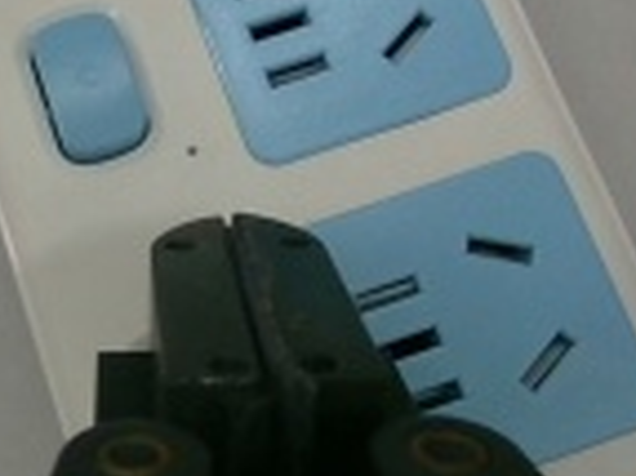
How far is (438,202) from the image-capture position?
0.394 ft

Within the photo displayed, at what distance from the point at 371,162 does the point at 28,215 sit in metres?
0.042

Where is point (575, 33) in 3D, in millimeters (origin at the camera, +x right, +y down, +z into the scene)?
(40, -32, 161)

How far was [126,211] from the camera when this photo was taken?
11.6 cm

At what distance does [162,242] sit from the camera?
0.107 meters

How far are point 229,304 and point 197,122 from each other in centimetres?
4.1

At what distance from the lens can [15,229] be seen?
11.4 cm

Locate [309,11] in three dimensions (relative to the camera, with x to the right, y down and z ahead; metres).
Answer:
(-0.002, -0.029, 0.124)

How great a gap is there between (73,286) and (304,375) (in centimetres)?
4.9

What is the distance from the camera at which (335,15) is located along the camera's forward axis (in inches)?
4.90

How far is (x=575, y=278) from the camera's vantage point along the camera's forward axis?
120 mm

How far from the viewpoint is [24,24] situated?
0.120 metres

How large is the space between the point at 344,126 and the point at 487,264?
24mm

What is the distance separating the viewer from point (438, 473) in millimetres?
69

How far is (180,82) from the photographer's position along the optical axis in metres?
0.120

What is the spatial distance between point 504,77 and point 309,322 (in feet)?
0.186

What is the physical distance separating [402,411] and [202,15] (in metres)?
0.065

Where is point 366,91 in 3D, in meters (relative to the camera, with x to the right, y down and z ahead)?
(0.005, -0.018, 0.122)
